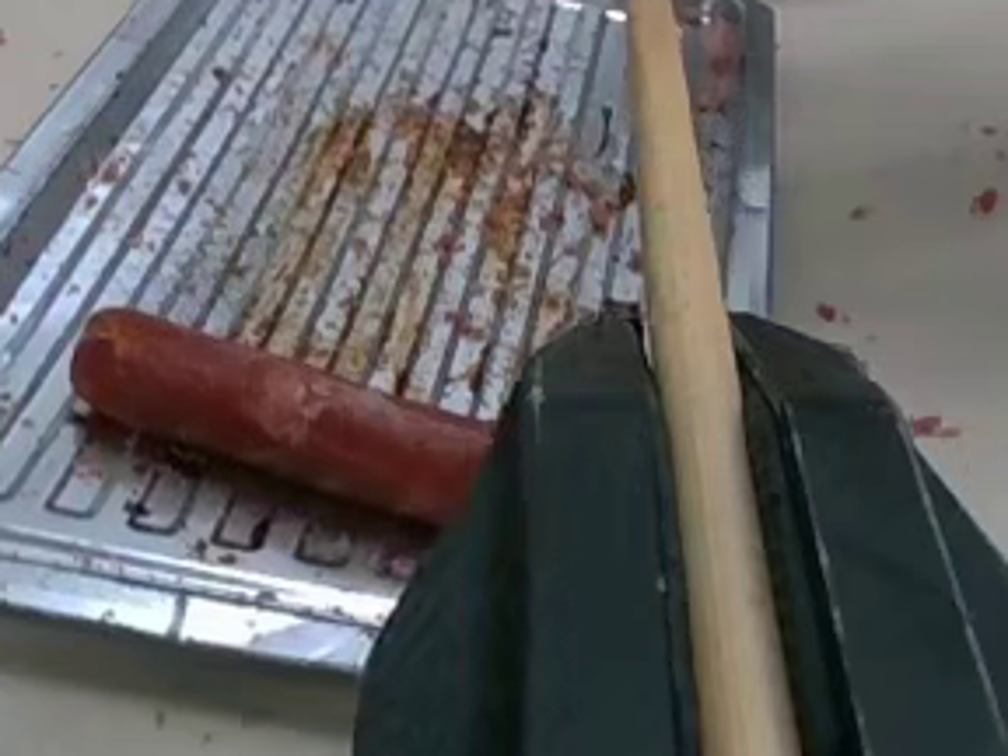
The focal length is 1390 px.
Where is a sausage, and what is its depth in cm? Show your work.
Pixel: (208, 393)
Edge pixels: (259, 468), (294, 362)
Apparent size = √((294 - 259)² + (468 - 362)²) = 112 px
Actual size ≈ 1.7 cm
Distance = focal length × actual size / apparent size = 1390 × 1.7 / 112 = 21.1 cm
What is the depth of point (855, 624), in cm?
6.5
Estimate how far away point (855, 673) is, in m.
0.063
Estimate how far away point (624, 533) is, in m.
0.069
